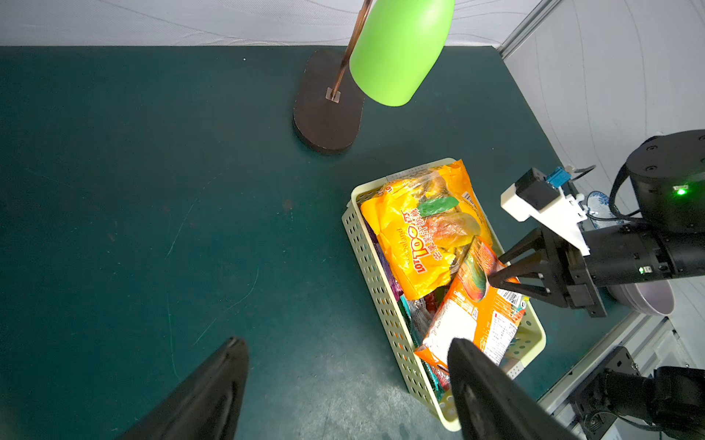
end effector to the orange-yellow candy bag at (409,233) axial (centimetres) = 20
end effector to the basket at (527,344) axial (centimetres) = 17
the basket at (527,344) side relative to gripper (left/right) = right
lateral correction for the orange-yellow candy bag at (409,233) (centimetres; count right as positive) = +8
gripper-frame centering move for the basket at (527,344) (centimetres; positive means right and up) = [+26, -23]
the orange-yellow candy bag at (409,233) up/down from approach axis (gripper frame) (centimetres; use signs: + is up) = -7
